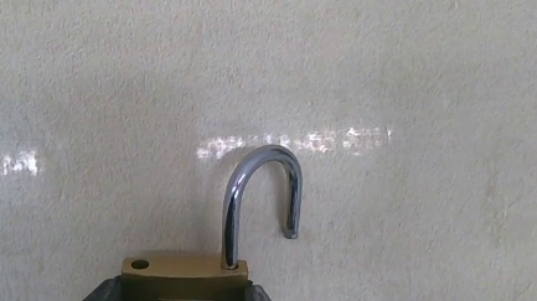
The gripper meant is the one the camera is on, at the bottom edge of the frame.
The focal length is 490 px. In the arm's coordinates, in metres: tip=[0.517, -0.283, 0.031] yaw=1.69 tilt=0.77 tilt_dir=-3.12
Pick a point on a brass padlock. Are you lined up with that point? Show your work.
Brass padlock: at (184, 299)
Going straight down, the gripper lands at: (183, 292)
Error right in the image ~ 0.000 m
Error up in the image ~ 0.000 m
Image right, in the arm's axes = (cos(yaw), sin(yaw)) = (cos(1.69), sin(1.69)) = (-0.119, 0.993)
Image up, in the arm's axes = (-sin(yaw), cos(yaw)) = (-0.993, -0.119)
Move = error right * image right + error up * image up = 0.000 * (-0.119, 0.993) + 0.000 * (-0.993, -0.119) = (0.000, 0.000) m
New position = tip + move = (0.517, -0.283) + (0.000, 0.000) = (0.517, -0.283) m
Distance to move = sqrt(0.000**2 + 0.000**2) = 0.000 m
Lined up (within 0.02 m)? 0.000 < 0.02, so yes
